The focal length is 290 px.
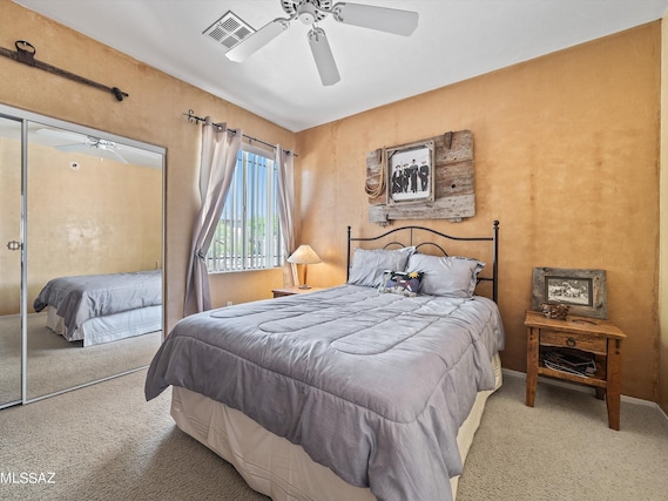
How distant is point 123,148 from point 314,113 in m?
2.21

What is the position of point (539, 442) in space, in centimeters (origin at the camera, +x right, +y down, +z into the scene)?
(125, 117, 181)

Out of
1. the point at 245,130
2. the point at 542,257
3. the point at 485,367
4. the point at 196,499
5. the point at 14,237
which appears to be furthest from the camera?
the point at 245,130

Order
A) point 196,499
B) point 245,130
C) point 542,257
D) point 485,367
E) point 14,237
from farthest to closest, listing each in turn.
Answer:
point 245,130 → point 542,257 → point 14,237 → point 485,367 → point 196,499

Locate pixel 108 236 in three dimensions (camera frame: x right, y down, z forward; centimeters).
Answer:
(-203, -13, 260)

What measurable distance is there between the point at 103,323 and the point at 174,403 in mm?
1420

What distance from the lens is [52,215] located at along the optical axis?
228cm

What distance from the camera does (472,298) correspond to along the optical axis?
8.43ft

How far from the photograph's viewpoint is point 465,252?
3048 mm

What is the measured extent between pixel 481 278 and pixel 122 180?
3.53m

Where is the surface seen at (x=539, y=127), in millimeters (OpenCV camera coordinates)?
(1838, -1105, 2668)

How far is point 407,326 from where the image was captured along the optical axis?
1704mm

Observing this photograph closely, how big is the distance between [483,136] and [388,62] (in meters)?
1.17

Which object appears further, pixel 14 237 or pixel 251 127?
pixel 251 127

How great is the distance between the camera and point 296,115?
391 cm

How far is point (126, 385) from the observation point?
8.08ft

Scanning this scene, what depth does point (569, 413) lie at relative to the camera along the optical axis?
6.99 ft

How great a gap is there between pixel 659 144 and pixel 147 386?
3975mm

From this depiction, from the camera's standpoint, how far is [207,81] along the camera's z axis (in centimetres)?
309

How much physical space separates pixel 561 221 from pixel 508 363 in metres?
1.37

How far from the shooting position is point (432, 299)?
2.50 m

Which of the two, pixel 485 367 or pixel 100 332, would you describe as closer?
pixel 485 367
